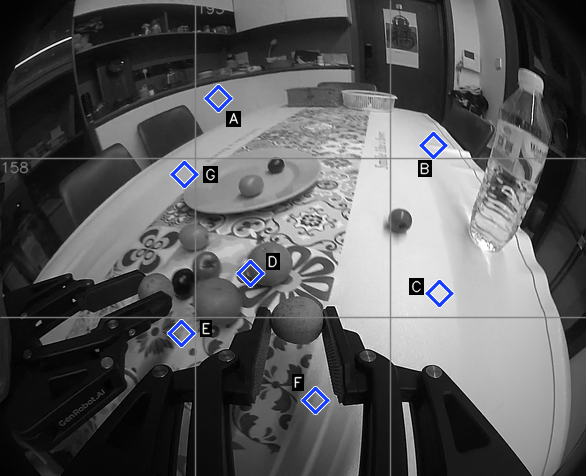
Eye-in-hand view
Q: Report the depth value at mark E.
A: 17.0 cm
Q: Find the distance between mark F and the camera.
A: 12.8 cm
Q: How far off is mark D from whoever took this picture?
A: 19.0 cm
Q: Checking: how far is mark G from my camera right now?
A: 43.1 cm
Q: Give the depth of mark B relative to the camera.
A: 47.2 cm
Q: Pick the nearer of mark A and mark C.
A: mark C
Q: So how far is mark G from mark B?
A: 62.5 cm
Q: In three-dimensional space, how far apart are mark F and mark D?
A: 11.5 cm
